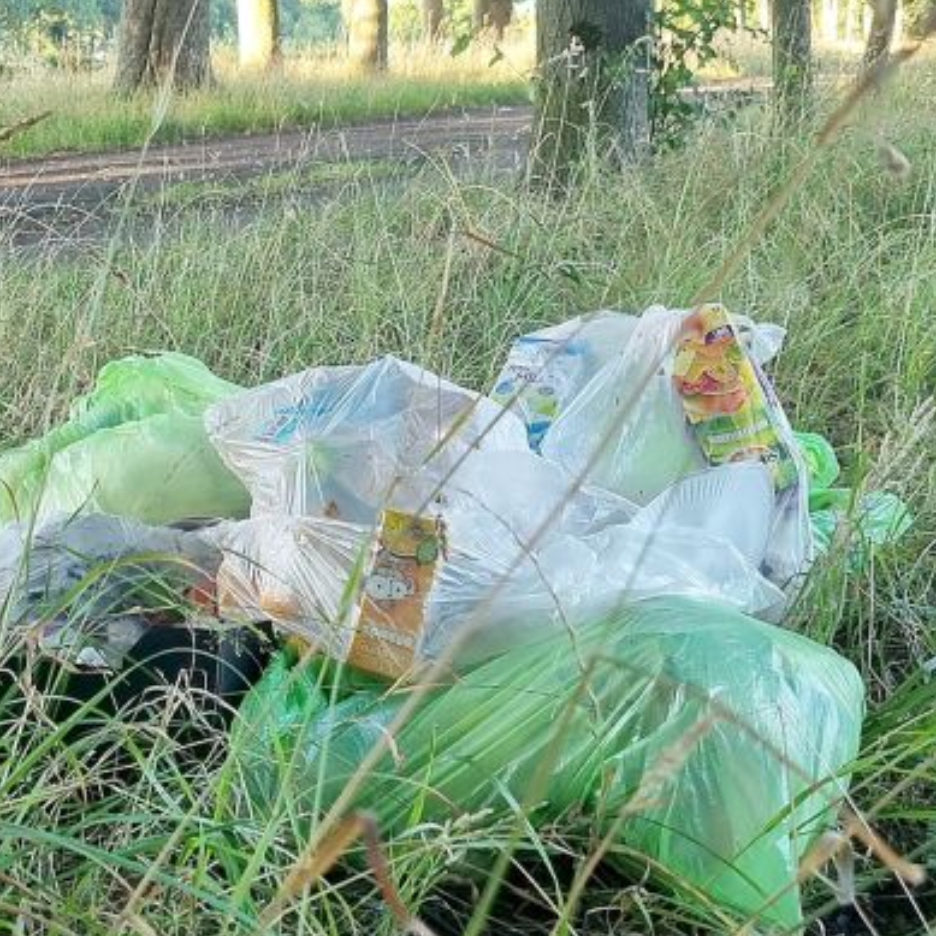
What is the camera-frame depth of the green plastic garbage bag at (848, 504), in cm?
204.5
